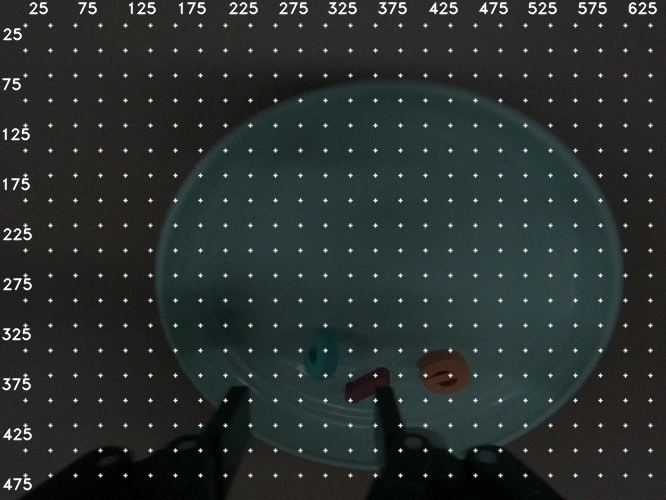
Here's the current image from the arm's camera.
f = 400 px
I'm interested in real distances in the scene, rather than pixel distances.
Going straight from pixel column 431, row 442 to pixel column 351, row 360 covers 100 millimetres.
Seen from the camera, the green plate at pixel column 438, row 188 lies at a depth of 170 millimetres.
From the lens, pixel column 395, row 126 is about 157 millimetres away.
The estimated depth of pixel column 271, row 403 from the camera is 219 millimetres.
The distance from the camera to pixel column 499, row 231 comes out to 176 millimetres.
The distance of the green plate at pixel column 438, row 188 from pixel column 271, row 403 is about 144 millimetres.
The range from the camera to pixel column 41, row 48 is 160 millimetres.
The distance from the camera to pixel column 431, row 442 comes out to 117 millimetres.
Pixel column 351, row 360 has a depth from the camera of 215 millimetres.
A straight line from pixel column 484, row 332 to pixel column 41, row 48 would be 230 millimetres long.
